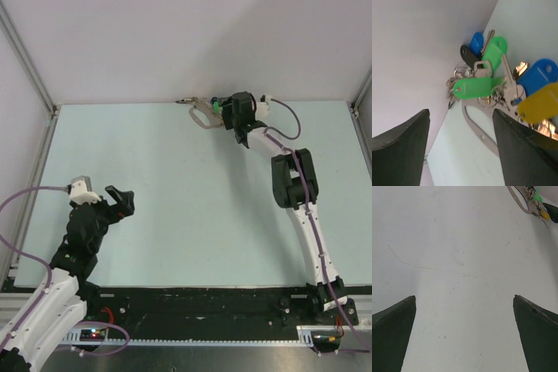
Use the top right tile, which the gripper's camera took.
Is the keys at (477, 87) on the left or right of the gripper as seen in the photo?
Right
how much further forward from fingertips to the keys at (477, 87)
4 centimetres
